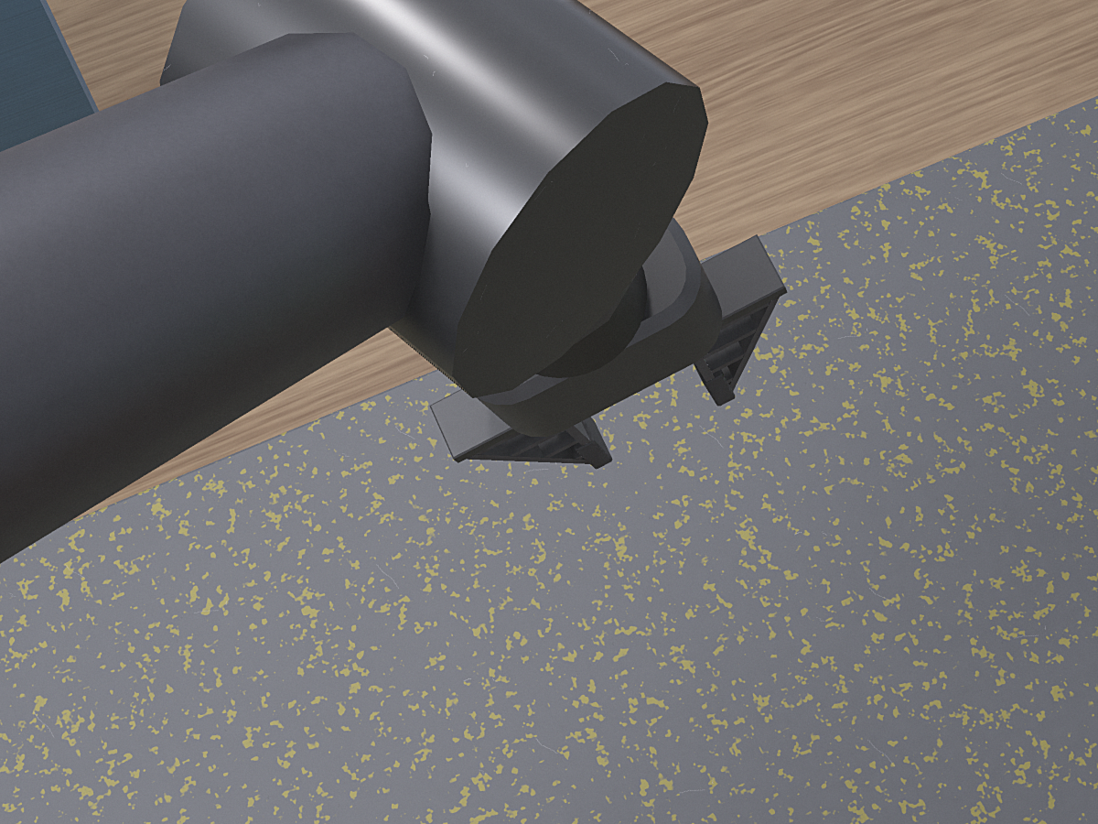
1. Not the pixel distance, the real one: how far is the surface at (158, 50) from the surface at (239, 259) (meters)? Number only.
1.965
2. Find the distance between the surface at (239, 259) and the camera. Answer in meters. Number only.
0.270
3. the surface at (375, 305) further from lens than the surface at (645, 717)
no
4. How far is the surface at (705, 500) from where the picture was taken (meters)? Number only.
0.858
